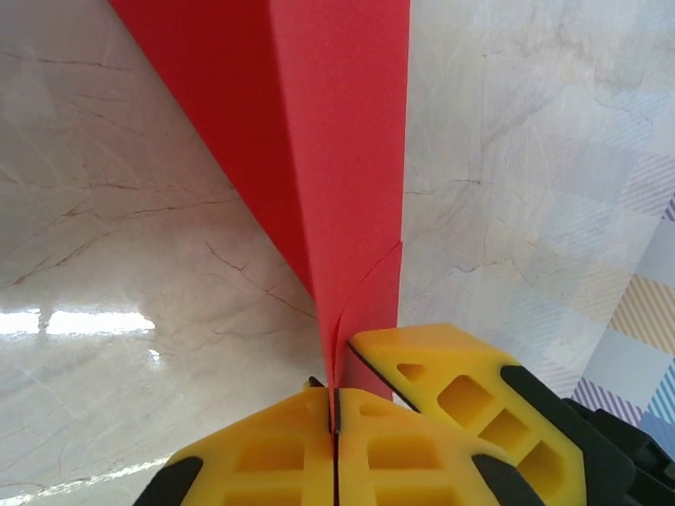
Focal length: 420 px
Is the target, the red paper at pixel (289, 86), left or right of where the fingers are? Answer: left
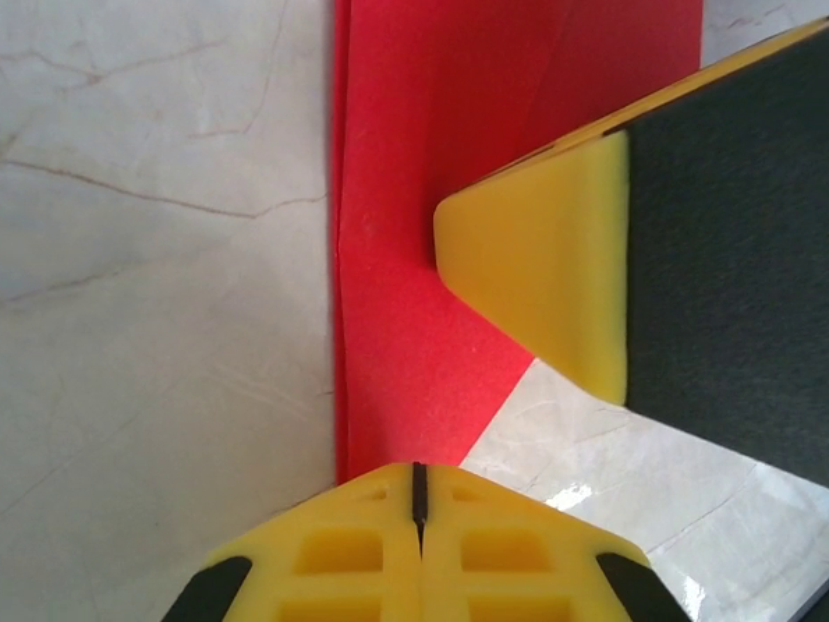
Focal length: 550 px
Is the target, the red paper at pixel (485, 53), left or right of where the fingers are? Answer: right
